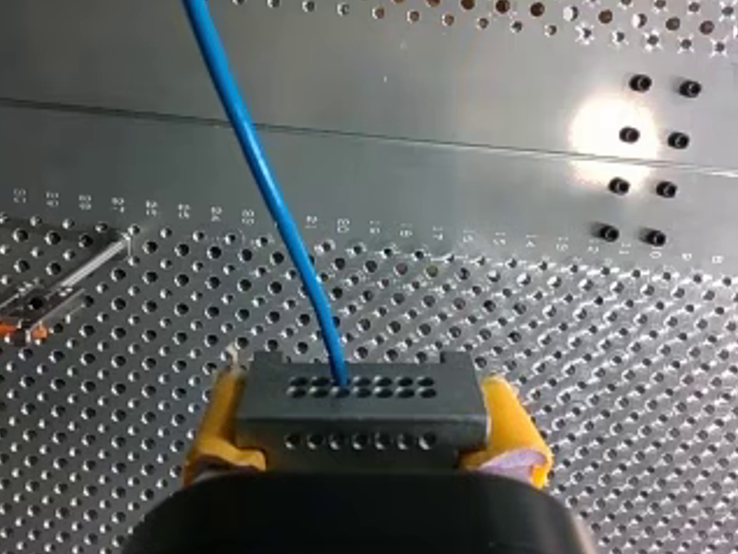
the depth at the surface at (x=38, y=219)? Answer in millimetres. Maybe 438 millimetres.
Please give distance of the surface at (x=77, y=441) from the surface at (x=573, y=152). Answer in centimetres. I get 37.9 centimetres.
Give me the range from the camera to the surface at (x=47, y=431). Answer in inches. Roughly 18.7 inches.
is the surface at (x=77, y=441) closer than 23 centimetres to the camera No.
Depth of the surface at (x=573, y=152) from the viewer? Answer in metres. It's about 0.434 metres away.
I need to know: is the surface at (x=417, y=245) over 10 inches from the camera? Yes.
